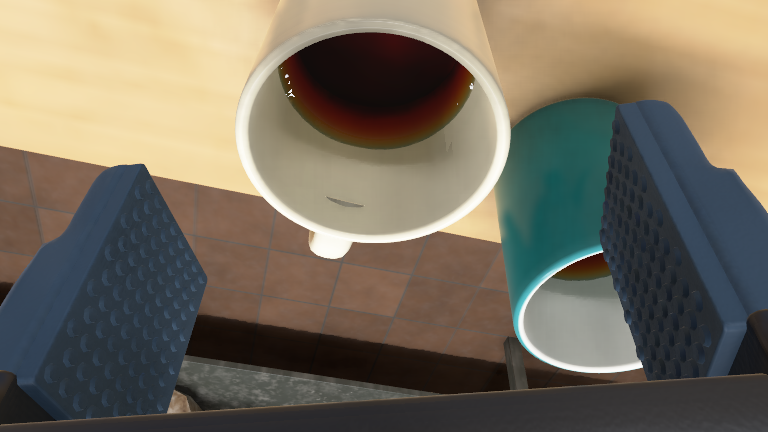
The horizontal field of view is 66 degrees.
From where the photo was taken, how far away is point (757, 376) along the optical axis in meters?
0.062

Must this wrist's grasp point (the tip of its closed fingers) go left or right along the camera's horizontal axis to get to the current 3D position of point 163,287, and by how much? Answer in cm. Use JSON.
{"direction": "left", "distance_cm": 4.7}

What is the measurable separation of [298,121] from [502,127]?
8.4 centimetres

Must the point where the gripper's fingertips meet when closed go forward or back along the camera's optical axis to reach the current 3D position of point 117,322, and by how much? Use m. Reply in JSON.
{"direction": "back", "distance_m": 0.023}

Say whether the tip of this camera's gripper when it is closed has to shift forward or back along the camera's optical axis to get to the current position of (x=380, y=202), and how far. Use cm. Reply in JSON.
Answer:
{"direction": "forward", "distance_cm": 7.9}

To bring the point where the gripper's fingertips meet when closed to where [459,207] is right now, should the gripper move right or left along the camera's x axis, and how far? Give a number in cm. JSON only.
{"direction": "right", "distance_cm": 2.4}

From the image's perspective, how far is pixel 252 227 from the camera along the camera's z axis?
5.115 ft

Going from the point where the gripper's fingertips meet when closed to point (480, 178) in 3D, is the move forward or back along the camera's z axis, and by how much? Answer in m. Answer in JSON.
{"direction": "forward", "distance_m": 0.054}

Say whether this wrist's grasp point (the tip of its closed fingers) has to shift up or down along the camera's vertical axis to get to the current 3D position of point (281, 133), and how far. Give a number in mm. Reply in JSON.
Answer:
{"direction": "up", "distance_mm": 26}

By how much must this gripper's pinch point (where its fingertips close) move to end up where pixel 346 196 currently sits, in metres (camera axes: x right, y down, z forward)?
(-0.013, -0.004, 0.079)

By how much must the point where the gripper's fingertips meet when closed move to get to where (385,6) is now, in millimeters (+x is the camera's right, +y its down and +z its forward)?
(1, -51, 22)

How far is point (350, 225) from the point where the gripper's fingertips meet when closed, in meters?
0.071

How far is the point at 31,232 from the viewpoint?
5.212 ft

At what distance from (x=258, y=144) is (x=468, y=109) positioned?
3.01 inches

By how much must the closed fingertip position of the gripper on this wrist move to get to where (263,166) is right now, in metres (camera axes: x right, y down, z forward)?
(-0.038, -0.013, 0.054)

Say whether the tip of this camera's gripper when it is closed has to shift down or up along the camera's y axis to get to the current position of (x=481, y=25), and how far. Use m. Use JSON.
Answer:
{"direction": "up", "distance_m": 0.057}

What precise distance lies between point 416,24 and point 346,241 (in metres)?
0.090

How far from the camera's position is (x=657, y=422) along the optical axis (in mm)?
60

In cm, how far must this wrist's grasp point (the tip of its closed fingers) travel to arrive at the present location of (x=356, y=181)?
8.7

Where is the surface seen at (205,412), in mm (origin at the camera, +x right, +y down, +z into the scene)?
(-21, 23, 70)
